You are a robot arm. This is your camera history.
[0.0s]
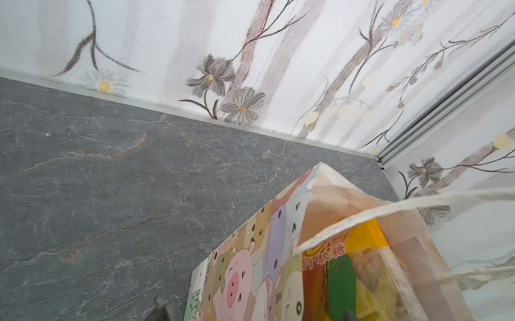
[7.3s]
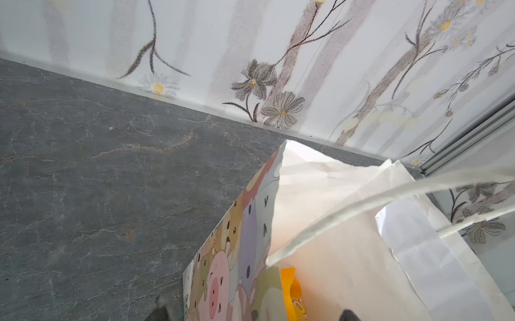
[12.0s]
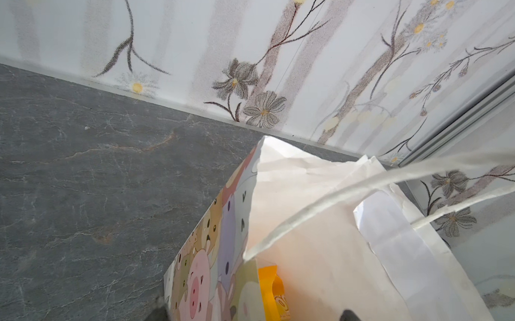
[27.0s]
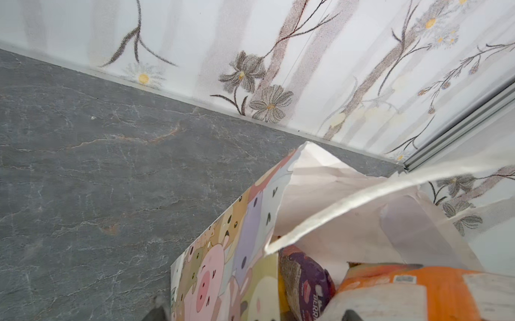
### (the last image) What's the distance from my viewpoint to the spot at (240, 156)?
The camera is separated from the spot at (240, 156) by 20.1 inches.

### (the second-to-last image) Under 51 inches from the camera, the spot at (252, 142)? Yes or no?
Yes.

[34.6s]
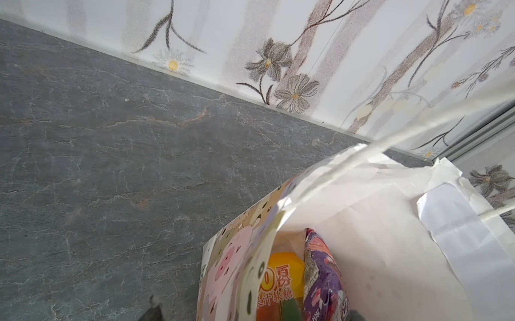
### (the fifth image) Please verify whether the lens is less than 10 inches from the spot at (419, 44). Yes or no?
No.

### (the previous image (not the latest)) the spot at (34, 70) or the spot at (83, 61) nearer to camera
For the spot at (34, 70) versus the spot at (83, 61), closer to the camera is the spot at (34, 70).

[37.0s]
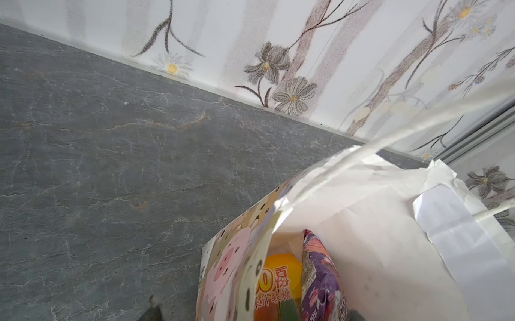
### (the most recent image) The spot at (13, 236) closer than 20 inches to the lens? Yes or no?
Yes.

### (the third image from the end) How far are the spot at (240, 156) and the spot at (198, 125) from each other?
From the spot at (240, 156) to the spot at (198, 125) it is 4.0 inches.

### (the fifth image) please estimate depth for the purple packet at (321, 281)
Along the camera's viewing axis, the purple packet at (321, 281) is 8.8 inches out.

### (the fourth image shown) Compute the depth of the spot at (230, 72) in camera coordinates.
From the look of it, the spot at (230, 72) is 21.5 inches from the camera.

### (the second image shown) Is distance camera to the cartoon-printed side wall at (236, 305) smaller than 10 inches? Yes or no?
Yes.

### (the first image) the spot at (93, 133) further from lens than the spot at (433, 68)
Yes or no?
No.

